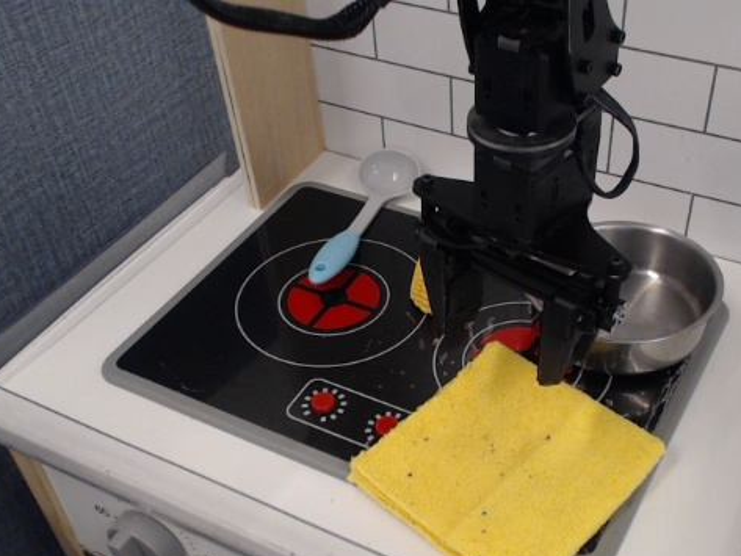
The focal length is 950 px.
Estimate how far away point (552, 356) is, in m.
0.386
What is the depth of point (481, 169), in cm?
35.8
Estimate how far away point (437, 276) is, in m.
0.406
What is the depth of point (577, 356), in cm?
41.0
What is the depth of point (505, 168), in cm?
35.0
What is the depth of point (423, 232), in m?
0.398
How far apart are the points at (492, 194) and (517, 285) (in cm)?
4.4
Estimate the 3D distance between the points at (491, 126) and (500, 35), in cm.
3.4
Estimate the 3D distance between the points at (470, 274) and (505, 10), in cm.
12.1
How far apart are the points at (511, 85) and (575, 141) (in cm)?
4.1
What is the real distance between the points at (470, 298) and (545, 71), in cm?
13.3
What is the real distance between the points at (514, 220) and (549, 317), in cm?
4.1
